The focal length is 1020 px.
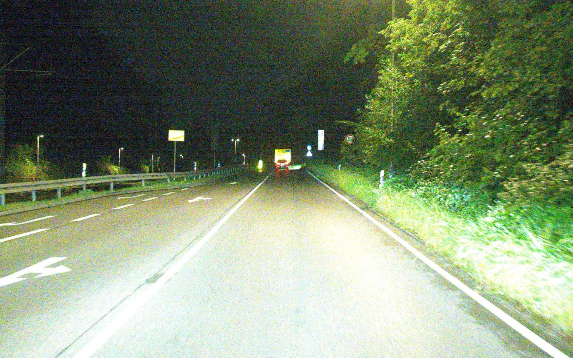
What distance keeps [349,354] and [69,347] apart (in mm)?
2204

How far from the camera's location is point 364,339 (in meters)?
8.57

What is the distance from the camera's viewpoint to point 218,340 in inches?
334

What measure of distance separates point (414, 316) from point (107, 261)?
623cm

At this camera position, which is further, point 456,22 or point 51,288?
point 456,22

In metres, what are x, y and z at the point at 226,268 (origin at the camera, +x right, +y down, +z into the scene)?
(-0.78, 1.24, 13.79)

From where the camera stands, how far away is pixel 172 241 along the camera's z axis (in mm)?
18356

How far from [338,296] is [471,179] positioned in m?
8.52

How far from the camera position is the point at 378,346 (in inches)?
322

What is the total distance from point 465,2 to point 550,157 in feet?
38.2

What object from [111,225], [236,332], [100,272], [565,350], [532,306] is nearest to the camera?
[565,350]

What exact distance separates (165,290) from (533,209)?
16.9 ft

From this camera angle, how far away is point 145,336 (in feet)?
28.1

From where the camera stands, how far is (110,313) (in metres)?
9.69

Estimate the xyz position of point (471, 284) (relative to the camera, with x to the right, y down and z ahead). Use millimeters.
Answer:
(2248, 1301, 12305)

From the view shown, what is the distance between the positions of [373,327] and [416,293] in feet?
8.03

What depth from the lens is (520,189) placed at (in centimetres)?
1555

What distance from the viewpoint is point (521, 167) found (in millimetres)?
15530

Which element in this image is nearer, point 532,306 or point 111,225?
point 532,306

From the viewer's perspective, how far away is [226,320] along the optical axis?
939 centimetres

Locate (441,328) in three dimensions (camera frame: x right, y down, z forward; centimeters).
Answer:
(139, 135, 902)

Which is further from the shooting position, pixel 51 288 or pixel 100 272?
pixel 100 272

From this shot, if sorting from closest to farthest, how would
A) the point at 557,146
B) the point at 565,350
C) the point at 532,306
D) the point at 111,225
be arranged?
the point at 565,350
the point at 532,306
the point at 557,146
the point at 111,225
